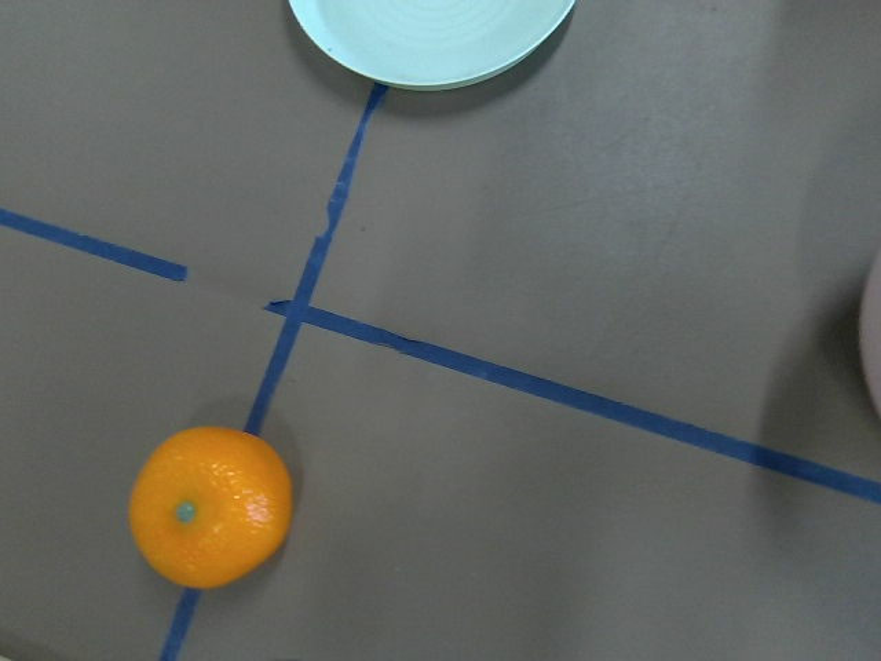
Prompt: What depth does the camera see the orange at?
Response: 29.3 cm

Prompt: 11 cm of clearance, enough for the orange?
Response: Yes

